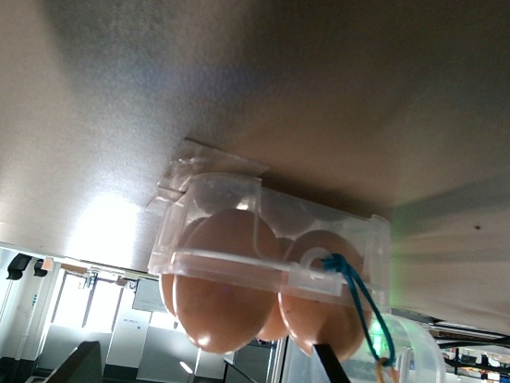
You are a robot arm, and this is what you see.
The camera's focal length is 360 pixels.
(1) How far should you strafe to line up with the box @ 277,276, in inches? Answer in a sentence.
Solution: I need to move sideways to line up with the box @ 277,276, and the move is 1.1in right.
